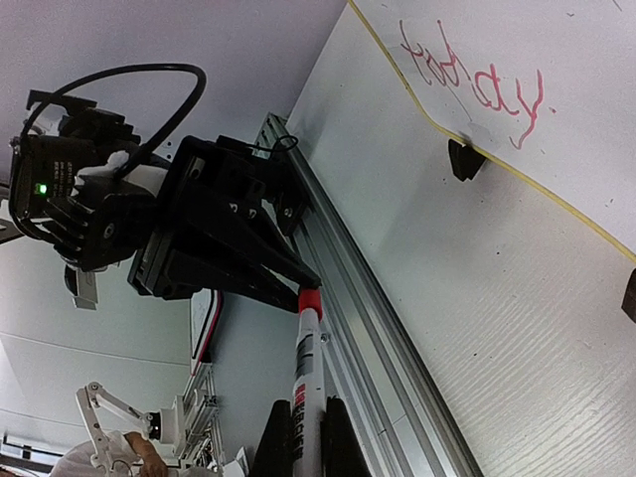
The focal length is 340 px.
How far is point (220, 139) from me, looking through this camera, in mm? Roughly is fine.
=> About 462mm
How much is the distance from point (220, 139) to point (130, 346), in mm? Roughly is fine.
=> About 1426mm
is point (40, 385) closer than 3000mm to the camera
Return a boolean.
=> True
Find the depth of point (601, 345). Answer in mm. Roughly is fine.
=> About 136mm
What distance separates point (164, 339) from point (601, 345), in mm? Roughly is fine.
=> About 1709mm
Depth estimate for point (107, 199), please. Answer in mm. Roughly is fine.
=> About 114mm
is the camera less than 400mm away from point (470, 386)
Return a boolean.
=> True
